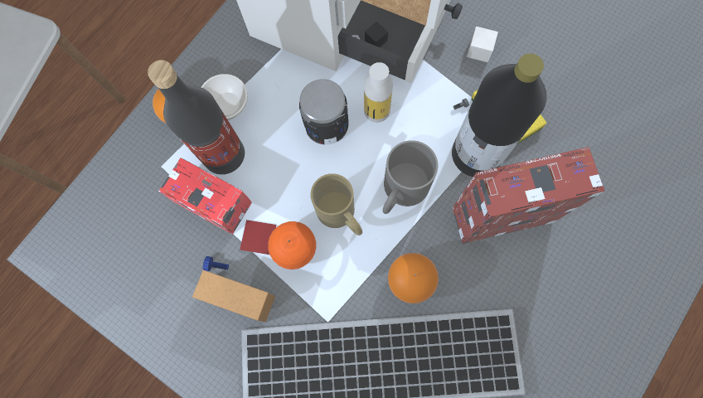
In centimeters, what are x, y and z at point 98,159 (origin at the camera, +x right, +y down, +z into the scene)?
(-44.7, -7.0, 94.6)

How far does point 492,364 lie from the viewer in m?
0.831

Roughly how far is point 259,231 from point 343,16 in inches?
14.77

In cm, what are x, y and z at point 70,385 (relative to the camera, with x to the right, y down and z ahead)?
(-89.1, 59.1, 170.2)

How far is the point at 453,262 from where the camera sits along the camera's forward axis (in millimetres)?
886

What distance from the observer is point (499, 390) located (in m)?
0.821

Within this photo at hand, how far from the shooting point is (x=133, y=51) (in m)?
1.996

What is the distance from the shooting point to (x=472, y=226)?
80.1cm

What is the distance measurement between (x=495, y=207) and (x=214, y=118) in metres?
0.406

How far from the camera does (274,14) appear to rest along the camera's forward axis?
880 mm

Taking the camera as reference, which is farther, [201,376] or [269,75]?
[269,75]

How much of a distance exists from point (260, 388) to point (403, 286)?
0.271m

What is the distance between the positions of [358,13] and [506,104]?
0.420 m

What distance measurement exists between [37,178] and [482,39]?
4.613 ft

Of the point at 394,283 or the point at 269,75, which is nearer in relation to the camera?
the point at 394,283

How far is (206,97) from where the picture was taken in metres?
0.744

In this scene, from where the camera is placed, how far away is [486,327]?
84.5 centimetres

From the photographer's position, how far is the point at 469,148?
82.6cm

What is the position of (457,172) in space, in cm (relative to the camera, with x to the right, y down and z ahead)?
(18.2, -4.5, 92.2)

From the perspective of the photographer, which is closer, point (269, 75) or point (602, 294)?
point (602, 294)

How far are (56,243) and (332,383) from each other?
522 mm
